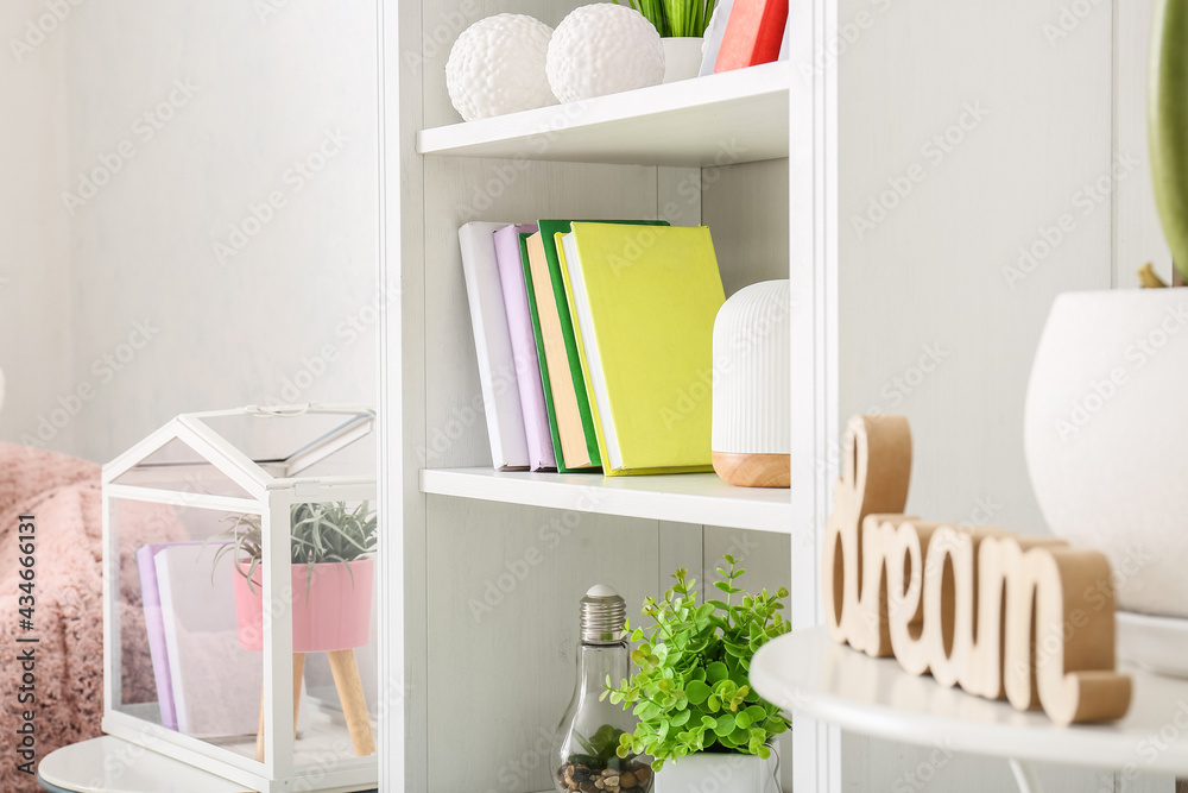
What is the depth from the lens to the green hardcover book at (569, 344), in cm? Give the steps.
Edge pixels: (662, 221), (593, 464)
Real size parallel to the image plane: about 25.7 cm
Size in the image = sqrt((662 - 593)^2 + (464 - 221)^2) = 253 px
Focal length: about 1170 px
Depth = focal length * real size / size in the image = 1170 * 25.7 / 253 = 118.8 cm
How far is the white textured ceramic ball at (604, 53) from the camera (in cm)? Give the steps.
Edge pixels: (545, 57), (665, 57)
Real size parallel to the image plane: about 11.2 cm
Size in the image = 665 - 545 = 120 px
Depth = focal length * real size / size in the image = 1170 * 11.2 / 120 = 109.2 cm
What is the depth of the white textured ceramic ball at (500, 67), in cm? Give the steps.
Edge pixels: (444, 68), (545, 68)
Real size parallel to the image plane: about 10.3 cm
Size in the image = 545 - 444 = 101 px
Depth = focal length * real size / size in the image = 1170 * 10.3 / 101 = 119.3 cm
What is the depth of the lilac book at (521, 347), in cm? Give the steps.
Edge pixels: (513, 224), (535, 470)
Real size parallel to the image plane: about 26.3 cm
Size in the image = sqrt((535 - 513)^2 + (470 - 224)^2) = 247 px
Depth = focal length * real size / size in the image = 1170 * 26.3 / 247 = 124.6 cm
